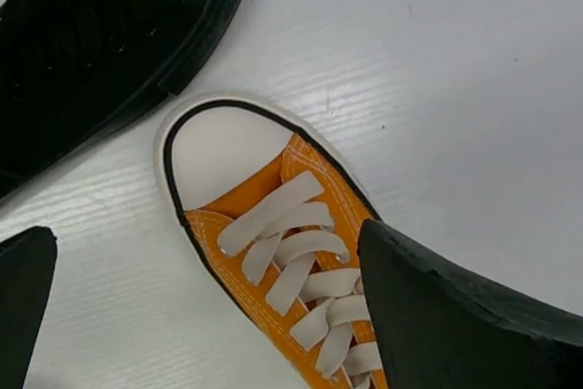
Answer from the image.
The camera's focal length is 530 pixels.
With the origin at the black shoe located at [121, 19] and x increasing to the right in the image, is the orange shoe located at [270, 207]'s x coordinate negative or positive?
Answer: Positive
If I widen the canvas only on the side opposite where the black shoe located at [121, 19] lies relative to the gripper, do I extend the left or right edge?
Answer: Right
